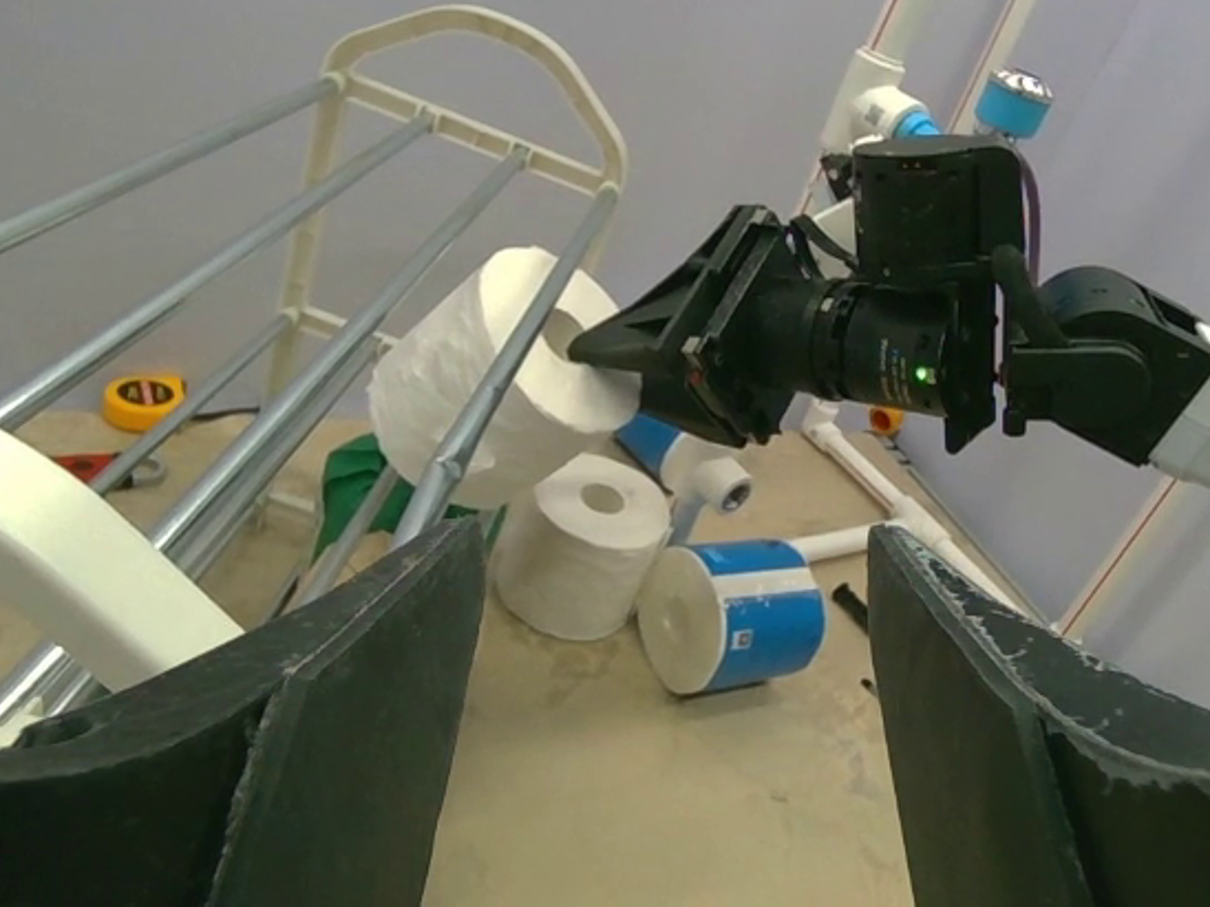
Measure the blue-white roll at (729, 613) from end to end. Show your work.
Real size ≈ 14.7 cm
Endpoints: (639, 629), (824, 598)
Size in pixels = √((824 - 639)² + (629 - 598)²) = 188 px
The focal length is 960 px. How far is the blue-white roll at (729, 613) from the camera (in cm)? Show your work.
Distance from the camera = focal length × real size / size in pixels = 960 × 14.7 / 188 = 75.1 cm
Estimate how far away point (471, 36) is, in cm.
73.4
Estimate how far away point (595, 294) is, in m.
0.537
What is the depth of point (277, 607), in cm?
66.6
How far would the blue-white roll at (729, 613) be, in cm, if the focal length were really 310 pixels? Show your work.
Distance from the camera = focal length × real size / size in pixels = 310 × 14.7 / 188 = 24.2 cm
